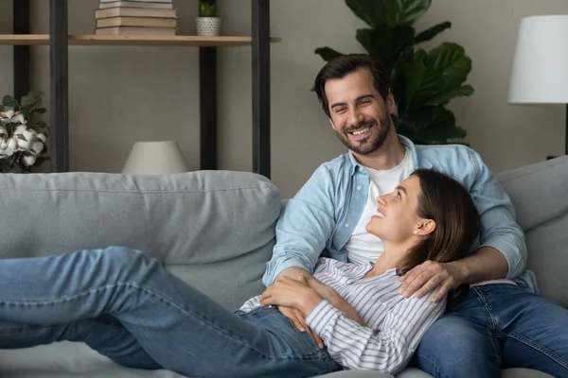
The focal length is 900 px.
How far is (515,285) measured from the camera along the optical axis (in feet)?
7.12

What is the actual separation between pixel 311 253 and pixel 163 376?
0.53m

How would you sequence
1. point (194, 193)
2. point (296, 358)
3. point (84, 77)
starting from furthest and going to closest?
1. point (84, 77)
2. point (194, 193)
3. point (296, 358)

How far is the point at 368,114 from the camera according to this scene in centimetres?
235

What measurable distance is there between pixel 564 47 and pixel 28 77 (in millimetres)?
2056

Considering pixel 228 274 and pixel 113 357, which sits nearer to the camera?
pixel 113 357

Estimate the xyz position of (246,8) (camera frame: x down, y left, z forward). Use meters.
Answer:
(-0.76, 0.16, 3.80)

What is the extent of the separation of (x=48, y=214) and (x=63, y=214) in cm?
3

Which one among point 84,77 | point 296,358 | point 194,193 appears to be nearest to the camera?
point 296,358

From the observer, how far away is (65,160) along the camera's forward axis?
3.09 m

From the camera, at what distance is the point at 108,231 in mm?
2051

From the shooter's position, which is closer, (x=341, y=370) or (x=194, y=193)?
(x=341, y=370)

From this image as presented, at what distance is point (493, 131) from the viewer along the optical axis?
166 inches

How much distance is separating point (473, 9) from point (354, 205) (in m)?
2.14

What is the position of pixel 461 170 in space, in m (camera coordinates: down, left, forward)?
(-0.05, -0.45, 2.29)

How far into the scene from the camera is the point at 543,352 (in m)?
1.95

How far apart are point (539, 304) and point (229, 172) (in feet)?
2.69

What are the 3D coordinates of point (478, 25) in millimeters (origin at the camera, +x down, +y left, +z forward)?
(-746, -889, 4129)

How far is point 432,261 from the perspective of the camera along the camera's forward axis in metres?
2.03

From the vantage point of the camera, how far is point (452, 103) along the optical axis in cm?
414

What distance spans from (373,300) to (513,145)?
2503mm

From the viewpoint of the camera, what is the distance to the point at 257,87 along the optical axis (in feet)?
10.8

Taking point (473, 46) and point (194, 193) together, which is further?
point (473, 46)
